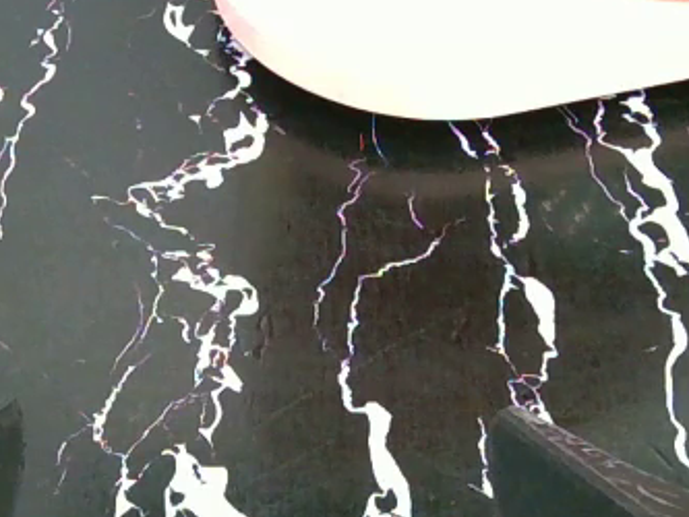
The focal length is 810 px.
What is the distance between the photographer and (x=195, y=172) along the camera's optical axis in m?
0.30

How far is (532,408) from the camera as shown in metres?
0.25

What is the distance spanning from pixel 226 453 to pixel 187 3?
21.3cm

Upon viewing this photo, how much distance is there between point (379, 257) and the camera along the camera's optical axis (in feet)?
0.93

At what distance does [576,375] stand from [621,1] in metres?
0.15

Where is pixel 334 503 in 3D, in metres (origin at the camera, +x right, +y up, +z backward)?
(-0.003, -0.071, -0.229)

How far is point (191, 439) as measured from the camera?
0.776 feet

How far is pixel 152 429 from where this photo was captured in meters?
0.24

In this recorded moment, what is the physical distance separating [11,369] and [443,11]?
0.666ft

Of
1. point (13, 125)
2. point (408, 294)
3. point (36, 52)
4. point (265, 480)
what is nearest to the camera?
point (265, 480)

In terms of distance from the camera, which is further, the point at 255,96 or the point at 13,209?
the point at 255,96

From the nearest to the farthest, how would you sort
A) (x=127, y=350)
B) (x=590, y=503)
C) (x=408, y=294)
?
1. (x=590, y=503)
2. (x=127, y=350)
3. (x=408, y=294)

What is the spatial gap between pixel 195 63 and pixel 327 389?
158 millimetres

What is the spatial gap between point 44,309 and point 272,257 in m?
0.08

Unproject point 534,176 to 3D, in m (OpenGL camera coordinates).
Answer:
(0.069, 0.030, -0.309)

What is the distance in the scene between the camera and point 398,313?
0.27m

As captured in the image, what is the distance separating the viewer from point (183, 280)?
0.889 ft

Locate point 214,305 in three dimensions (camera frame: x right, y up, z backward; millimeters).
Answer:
(-44, -16, -266)

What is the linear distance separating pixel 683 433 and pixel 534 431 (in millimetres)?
141

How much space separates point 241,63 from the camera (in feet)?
1.10

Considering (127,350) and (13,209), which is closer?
(127,350)

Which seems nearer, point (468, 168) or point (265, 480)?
point (265, 480)

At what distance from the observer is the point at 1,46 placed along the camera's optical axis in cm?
33.5
